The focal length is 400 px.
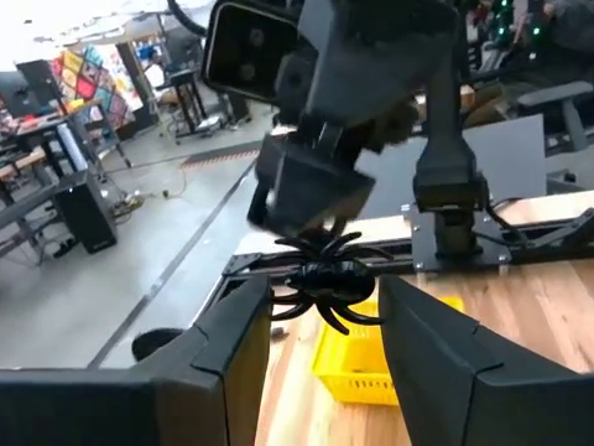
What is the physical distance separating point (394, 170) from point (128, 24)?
15.359ft

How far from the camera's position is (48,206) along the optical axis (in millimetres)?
3778

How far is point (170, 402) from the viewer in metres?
0.036

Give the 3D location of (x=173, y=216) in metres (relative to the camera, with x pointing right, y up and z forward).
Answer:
(-1.115, 0.060, 3.613)

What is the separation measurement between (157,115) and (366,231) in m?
5.359

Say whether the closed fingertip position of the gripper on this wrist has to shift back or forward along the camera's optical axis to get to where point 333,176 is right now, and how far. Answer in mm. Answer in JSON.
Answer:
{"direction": "forward", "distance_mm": 56}

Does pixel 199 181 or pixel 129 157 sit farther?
pixel 129 157

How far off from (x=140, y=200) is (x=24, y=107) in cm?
137.4

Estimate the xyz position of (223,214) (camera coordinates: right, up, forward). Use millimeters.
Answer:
(-607, 65, 3298)

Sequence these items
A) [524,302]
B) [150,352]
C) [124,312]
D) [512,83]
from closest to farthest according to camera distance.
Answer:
[524,302] → [150,352] → [512,83] → [124,312]

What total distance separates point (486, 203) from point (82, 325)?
2.473 metres

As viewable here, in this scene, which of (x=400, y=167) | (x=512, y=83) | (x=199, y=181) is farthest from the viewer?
(x=199, y=181)

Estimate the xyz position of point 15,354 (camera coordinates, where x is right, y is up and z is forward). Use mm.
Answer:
(-1628, -763, 2267)

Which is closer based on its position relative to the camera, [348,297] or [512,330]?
[348,297]

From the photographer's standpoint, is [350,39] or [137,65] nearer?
[350,39]

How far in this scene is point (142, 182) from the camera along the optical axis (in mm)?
4803

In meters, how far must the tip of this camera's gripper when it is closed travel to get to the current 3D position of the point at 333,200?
0.054

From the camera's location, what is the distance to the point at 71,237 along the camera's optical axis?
3604mm

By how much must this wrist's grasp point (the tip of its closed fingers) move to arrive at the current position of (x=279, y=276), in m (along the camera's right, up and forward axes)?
(-0.038, -0.067, 0.539)

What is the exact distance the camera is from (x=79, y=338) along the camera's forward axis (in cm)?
225.0

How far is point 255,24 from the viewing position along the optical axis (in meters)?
0.199

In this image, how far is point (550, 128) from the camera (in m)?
1.634

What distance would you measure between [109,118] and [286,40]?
5.432 metres

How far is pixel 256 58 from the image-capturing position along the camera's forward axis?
20.7 cm

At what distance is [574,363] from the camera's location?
399 millimetres

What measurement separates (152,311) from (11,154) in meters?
2.278

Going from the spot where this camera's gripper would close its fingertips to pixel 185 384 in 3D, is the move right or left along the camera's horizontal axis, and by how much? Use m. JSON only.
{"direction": "left", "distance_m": 0.020}
